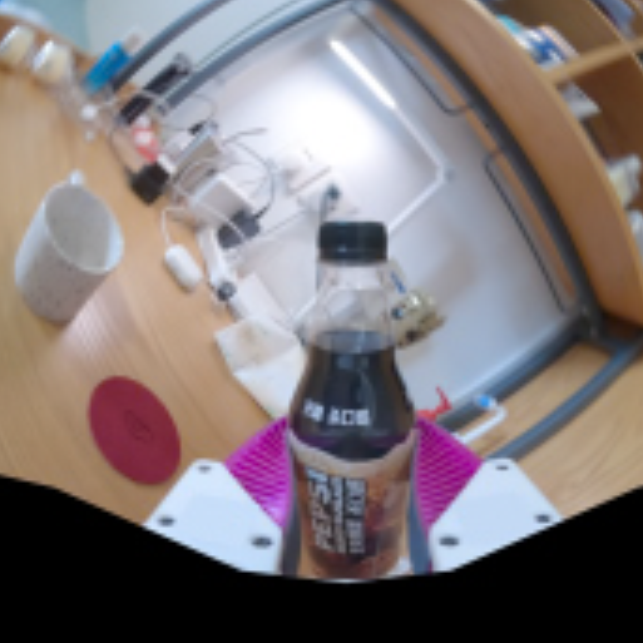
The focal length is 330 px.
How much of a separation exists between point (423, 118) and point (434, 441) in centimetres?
60.8

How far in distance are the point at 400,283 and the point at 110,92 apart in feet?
2.081

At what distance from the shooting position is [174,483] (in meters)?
0.221

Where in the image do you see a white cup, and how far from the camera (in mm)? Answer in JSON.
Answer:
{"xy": [69, 246], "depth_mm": 210}

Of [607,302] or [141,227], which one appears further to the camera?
[607,302]

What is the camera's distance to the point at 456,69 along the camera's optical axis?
38.0 cm

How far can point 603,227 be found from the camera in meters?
0.316

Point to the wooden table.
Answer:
[20,374]

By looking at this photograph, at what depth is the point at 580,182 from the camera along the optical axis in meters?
0.311

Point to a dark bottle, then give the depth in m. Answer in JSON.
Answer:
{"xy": [347, 374], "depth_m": 0.109}

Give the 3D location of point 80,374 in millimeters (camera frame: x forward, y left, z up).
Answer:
(196, 184, -46)

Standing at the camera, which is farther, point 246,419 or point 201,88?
point 201,88

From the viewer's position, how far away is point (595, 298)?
1.416ft

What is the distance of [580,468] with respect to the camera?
305 millimetres

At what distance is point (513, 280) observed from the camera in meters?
0.561

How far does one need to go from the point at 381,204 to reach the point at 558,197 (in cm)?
31.8

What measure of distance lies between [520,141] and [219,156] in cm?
47.9

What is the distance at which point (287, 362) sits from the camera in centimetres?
41.1

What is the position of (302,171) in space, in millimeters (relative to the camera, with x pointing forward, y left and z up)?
(564, 39, 276)

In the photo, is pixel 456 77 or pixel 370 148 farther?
pixel 370 148

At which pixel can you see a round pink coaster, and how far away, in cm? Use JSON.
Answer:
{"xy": [133, 434], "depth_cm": 21.2}
